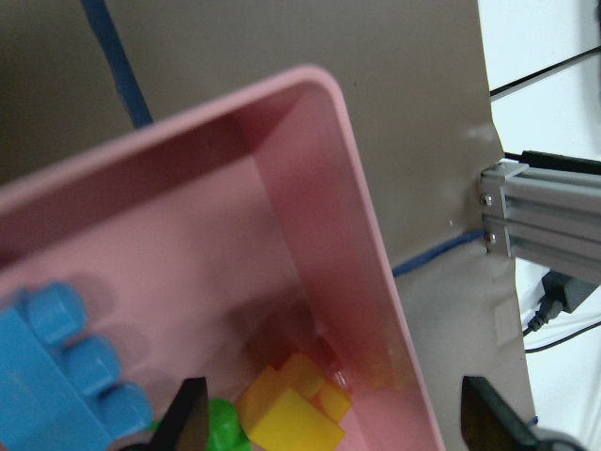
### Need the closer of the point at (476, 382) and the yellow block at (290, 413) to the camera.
the point at (476, 382)

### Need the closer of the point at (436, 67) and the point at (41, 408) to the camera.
the point at (41, 408)

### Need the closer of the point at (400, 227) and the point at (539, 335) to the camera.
the point at (400, 227)

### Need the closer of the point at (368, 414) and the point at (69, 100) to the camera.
the point at (69, 100)

